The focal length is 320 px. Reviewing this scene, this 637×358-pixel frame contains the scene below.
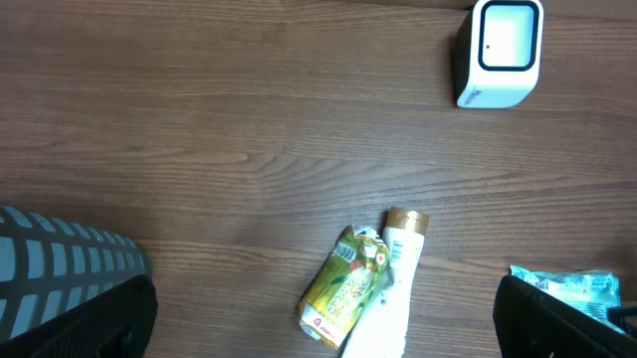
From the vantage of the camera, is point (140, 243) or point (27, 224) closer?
point (27, 224)

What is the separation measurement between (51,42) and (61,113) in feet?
0.388

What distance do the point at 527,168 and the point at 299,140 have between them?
317 mm

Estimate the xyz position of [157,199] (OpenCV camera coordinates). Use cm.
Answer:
(-21.6, 2.5, 42.6)

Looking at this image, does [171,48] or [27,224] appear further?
[171,48]

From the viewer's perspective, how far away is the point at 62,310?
234mm

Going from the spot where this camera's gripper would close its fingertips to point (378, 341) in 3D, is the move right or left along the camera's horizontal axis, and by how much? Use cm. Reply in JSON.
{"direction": "right", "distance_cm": 6.7}

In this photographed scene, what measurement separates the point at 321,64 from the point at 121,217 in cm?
34.5

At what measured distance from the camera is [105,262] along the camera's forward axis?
30.2 cm

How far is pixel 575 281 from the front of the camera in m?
0.402

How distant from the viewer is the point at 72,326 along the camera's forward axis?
64 millimetres

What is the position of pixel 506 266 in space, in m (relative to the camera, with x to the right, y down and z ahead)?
(0.239, 0.111, 0.414)

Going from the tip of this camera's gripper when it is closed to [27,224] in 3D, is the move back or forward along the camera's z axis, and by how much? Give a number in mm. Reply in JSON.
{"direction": "forward", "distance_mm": 133}

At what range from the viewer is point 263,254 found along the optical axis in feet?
1.355

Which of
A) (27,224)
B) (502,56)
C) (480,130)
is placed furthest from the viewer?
(480,130)

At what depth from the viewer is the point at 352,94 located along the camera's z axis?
46.2 cm

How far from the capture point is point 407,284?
0.366 meters

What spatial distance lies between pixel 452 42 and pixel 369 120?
7.11 inches

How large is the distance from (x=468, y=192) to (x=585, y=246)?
16.6cm

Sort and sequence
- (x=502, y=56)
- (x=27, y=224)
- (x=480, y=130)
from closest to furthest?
(x=27, y=224) < (x=502, y=56) < (x=480, y=130)

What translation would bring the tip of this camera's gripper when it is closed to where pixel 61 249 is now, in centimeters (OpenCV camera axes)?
(-20.0, 2.0, 15.2)

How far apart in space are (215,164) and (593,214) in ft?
1.686

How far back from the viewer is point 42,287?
21.6 cm

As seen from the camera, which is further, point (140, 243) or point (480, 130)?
point (480, 130)

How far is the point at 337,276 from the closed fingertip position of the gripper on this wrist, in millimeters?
288

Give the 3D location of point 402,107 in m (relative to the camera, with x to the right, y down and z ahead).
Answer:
(0.116, -0.103, 0.458)

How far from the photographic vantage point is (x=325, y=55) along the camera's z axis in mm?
474
